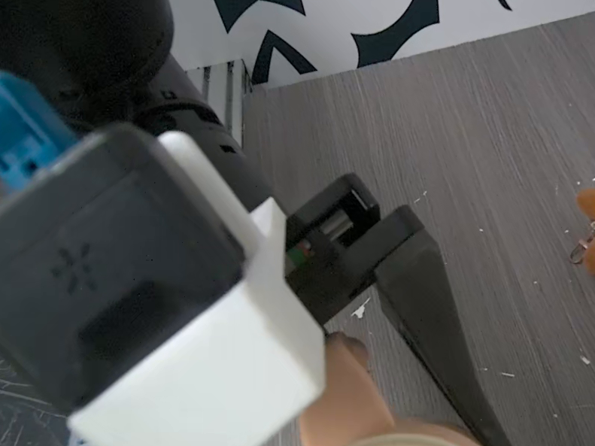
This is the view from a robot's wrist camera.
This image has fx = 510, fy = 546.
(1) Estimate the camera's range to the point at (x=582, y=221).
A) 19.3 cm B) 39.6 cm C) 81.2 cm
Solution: B
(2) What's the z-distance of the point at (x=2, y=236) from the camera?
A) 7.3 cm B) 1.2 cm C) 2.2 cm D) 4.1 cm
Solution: A
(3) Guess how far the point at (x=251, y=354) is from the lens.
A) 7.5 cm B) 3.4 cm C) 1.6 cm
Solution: A
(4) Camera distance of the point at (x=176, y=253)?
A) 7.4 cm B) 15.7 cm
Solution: A
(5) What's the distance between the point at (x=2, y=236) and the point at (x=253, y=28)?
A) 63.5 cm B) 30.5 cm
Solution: A
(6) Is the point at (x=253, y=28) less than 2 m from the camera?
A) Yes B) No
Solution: A
